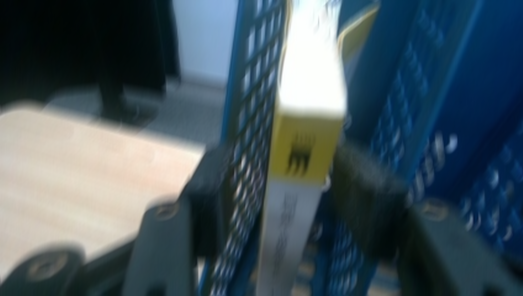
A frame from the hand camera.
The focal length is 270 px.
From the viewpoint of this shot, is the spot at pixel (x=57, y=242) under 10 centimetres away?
No
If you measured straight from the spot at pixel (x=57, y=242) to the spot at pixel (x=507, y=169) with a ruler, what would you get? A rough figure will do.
38 centimetres
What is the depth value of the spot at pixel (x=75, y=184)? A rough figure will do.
33 centimetres
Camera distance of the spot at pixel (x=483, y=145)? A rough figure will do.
20 centimetres
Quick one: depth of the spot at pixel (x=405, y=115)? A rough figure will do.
14 centimetres
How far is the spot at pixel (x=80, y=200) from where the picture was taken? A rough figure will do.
31 centimetres
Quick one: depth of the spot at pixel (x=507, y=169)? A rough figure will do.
17 centimetres
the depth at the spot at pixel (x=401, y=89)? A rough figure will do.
16 centimetres
